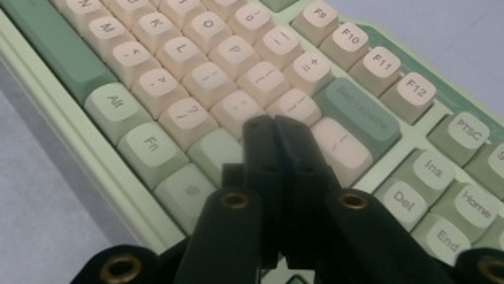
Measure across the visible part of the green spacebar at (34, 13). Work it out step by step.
True size ≈ 1.7 cm
Opposite edges: (19, 27), (48, 1)
Apparent size = √((48 - 19)² + (27 - 1)²) = 39 px
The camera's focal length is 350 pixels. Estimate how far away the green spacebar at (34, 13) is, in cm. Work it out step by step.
Depth = focal length · true size / apparent size = 350 · 1.7 / 39 = 15.3 cm
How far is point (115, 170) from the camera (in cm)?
12.8
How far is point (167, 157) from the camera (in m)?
0.126
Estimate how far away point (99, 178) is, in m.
0.128
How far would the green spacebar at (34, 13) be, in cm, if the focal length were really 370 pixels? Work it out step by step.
Depth = focal length · true size / apparent size = 370 · 1.7 / 39 = 16.1 cm
